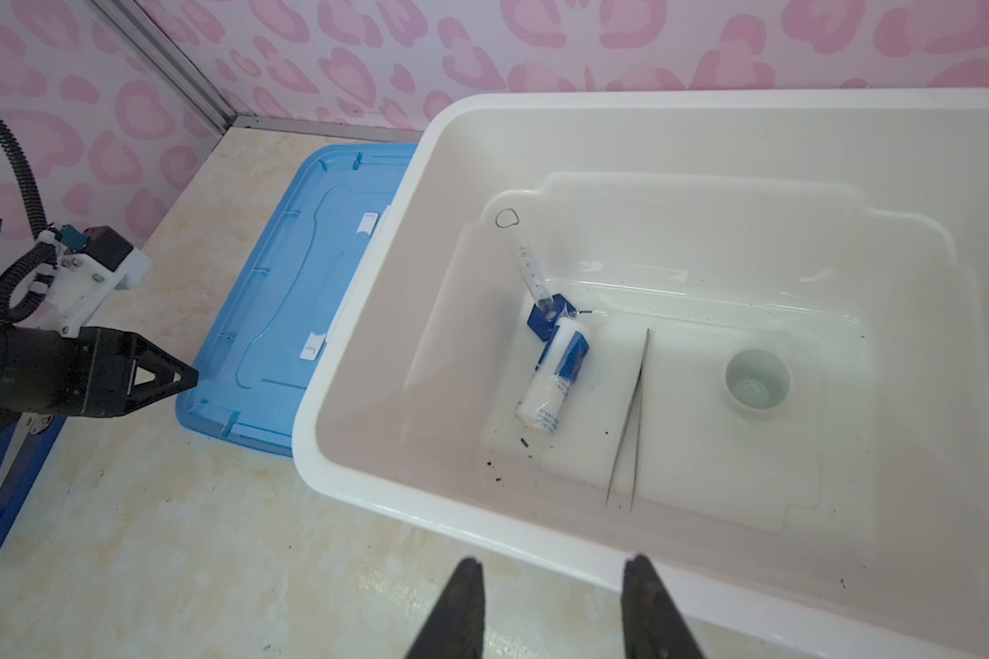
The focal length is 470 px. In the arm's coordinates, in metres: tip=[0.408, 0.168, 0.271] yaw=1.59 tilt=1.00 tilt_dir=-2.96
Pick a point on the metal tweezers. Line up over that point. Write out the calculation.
Metal tweezers: at (633, 424)
Going straight down, the gripper lands at: (603, 588)
Error right in the picture ≈ 0.007 m
Error up in the picture ≈ 0.104 m
Picture right, in the arm's axes = (cos(yaw), sin(yaw)) = (cos(1.59), sin(1.59)) = (-0.019, 1.000)
Picture up, in the arm's axes = (-sin(yaw), cos(yaw)) = (-1.000, -0.019)
Move = error right × picture right + error up × picture up = 0.007 × (-0.019, 1.000) + 0.104 × (-1.000, -0.019) = (-0.104, 0.005) m
Goal = tip + move = (0.408, 0.168) + (-0.104, 0.005) = (0.304, 0.173) m
Length of the move = √((-0.104)² + 0.005²) = 0.104 m
Lined up before moving (within 0.02 m)? 0.104 ≥ 0.02, so no
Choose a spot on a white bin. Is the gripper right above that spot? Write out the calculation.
White bin: at (753, 100)
Going straight down, the gripper lands at: (603, 588)
Error right in the picture ≈ 0.094 m
Error up in the picture ≈ 0.212 m
Picture right, in the arm's axes = (cos(yaw), sin(yaw)) = (cos(1.59), sin(1.59)) = (-0.019, 1.000)
Picture up, in the arm's axes = (-sin(yaw), cos(yaw)) = (-1.000, -0.019)
Move = error right × picture right + error up × picture up = 0.094 × (-0.019, 1.000) + 0.212 × (-1.000, -0.019) = (-0.214, 0.090) m
Goal = tip + move = (0.408, 0.168) + (-0.214, 0.090) = (0.194, 0.258) m
Length of the move = √((-0.214)² + 0.090²) = 0.232 m
Lined up (within 0.02 m)? 0.232 ≥ 0.02, so no
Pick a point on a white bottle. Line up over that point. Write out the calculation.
White bottle: at (556, 374)
Going straight down, the gripper lands at: (603, 588)
Error right in the picture ≈ -0.045 m
Error up in the picture ≈ 0.136 m
Picture right, in the arm's axes = (cos(yaw), sin(yaw)) = (cos(1.59), sin(1.59)) = (-0.019, 1.000)
Picture up, in the arm's axes = (-sin(yaw), cos(yaw)) = (-1.000, -0.019)
Move = error right × picture right + error up × picture up = -0.045 × (-0.019, 1.000) + 0.136 × (-1.000, -0.019) = (-0.135, -0.048) m
Goal = tip + move = (0.408, 0.168) + (-0.135, -0.048) = (0.273, 0.120) m
Length of the move = √((-0.135)² + (-0.048)²) = 0.143 m
Lined up before moving (within 0.02 m)? 0.143 ≥ 0.02, so no
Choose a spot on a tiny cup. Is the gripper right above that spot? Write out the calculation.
Tiny cup: at (756, 381)
Going straight down, the gripper lands at: (603, 588)
Error right in the picture ≈ 0.100 m
Error up in the picture ≈ 0.128 m
Picture right, in the arm's axes = (cos(yaw), sin(yaw)) = (cos(1.59), sin(1.59)) = (-0.019, 1.000)
Picture up, in the arm's axes = (-sin(yaw), cos(yaw)) = (-1.000, -0.019)
Move = error right × picture right + error up × picture up = 0.100 × (-0.019, 1.000) + 0.128 × (-1.000, -0.019) = (-0.130, 0.098) m
Goal = tip + move = (0.408, 0.168) + (-0.130, 0.098) = (0.278, 0.266) m
Length of the move = √((-0.130)² + 0.098²) = 0.163 m
Lined up (within 0.02 m)? 0.163 ≥ 0.02, so no
